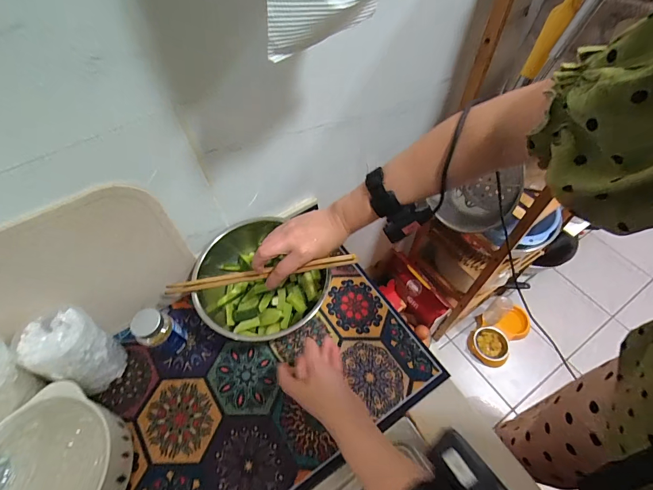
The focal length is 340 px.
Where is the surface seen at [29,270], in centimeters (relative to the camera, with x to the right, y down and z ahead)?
(-36.1, 3.1, 41.1)

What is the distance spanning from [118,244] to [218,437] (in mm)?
302

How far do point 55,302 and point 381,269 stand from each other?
85.3cm

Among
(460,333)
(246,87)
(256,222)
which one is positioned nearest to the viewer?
(246,87)

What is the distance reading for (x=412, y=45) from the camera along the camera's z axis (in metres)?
0.549

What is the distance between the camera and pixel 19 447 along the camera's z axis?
1.349 ft

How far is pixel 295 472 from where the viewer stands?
0.452 metres

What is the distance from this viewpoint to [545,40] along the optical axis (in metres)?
0.472

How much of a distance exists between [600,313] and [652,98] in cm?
144.6

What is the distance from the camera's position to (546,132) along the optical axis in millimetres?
310

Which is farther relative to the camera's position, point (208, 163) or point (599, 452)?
point (599, 452)

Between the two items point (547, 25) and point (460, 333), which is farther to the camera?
point (460, 333)

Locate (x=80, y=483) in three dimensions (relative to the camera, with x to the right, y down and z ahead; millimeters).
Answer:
(-313, 303, 429)

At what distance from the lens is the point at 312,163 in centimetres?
60.1

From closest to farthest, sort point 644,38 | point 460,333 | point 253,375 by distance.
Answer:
1. point 644,38
2. point 253,375
3. point 460,333

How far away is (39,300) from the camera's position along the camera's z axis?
0.445 m

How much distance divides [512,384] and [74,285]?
132.0 cm

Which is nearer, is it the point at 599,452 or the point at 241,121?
the point at 241,121

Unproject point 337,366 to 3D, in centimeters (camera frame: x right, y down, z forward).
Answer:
(1.4, 16.5, 46.0)

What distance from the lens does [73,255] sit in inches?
17.04

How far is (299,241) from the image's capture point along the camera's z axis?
45.3cm

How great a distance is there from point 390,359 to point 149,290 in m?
0.398

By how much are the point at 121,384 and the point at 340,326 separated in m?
0.347
